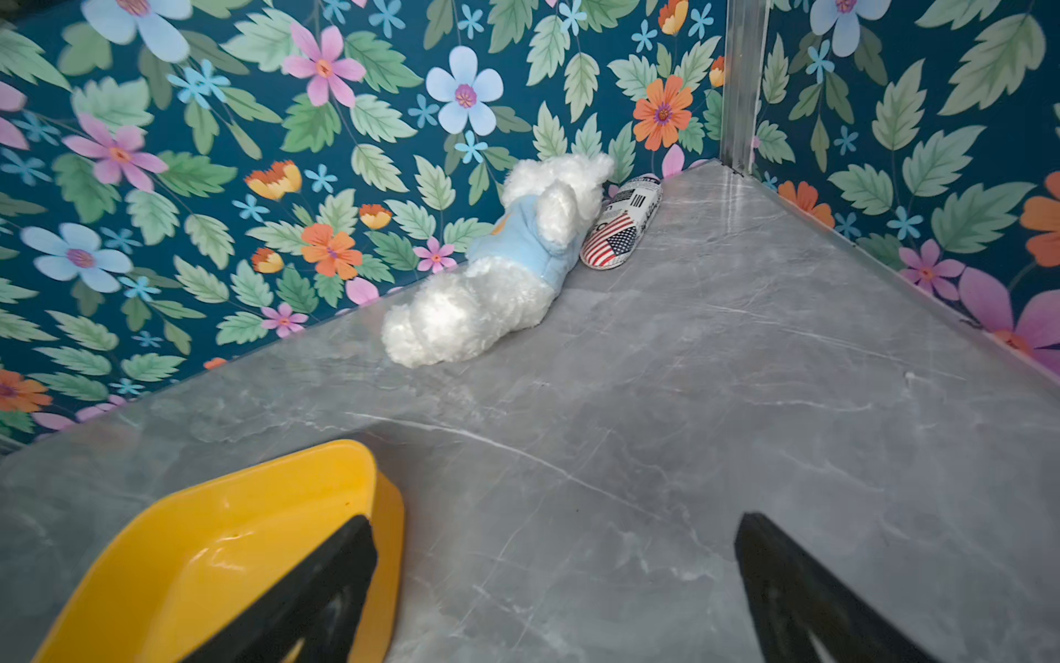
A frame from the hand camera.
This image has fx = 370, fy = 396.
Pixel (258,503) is 1.6 cm above the table.
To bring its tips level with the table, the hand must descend 19.1 cm.
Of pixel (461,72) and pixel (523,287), pixel (523,287) is lower.
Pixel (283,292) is 5.2 cm above the table.
